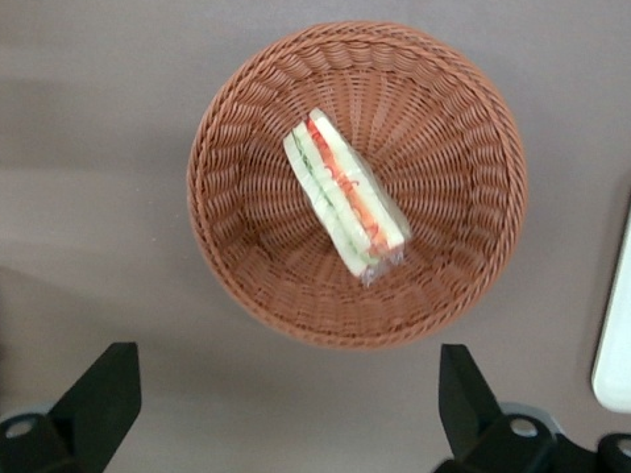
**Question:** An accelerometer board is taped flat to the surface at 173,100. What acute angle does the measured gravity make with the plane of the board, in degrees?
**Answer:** 90°.

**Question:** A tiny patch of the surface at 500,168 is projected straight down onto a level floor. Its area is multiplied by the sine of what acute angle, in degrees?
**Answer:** 23°.

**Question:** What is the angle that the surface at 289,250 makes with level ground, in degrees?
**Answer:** 5°.

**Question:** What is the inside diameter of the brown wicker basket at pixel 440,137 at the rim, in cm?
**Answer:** 27 centimeters.

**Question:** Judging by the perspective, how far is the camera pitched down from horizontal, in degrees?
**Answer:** 71°.

